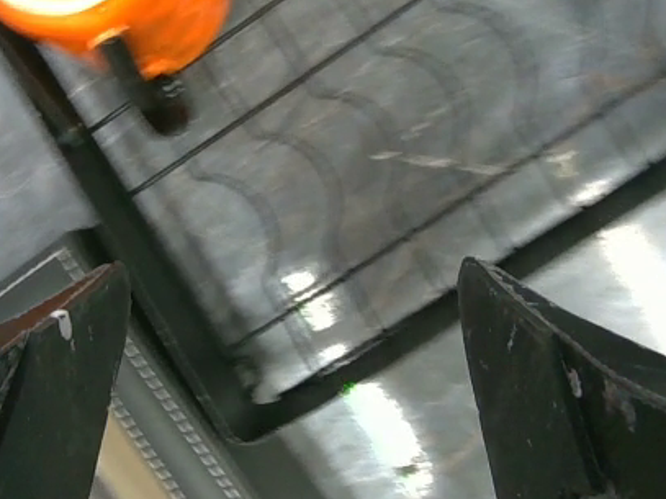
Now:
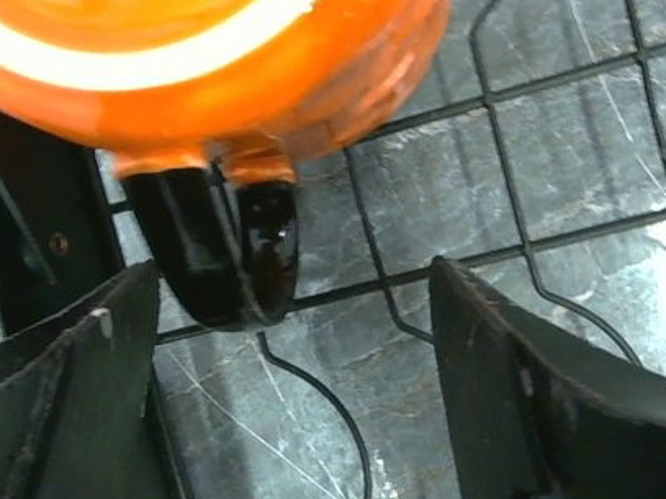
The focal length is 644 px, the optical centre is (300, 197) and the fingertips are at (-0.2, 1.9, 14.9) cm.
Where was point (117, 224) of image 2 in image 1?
[98, 141]
